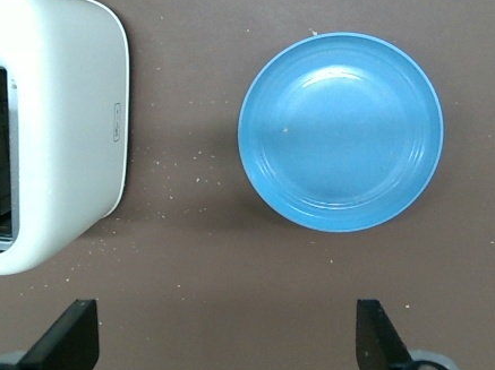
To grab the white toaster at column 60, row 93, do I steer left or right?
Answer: Left, that's it.
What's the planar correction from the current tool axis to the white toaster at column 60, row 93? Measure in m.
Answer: The gripper should go 0.131 m left and 0.085 m up.
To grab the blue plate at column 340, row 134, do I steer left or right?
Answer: Right, that's it.
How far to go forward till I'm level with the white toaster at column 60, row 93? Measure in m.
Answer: That'd be 0.159 m.
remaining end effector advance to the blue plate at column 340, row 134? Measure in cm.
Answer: 28.8 cm or so.
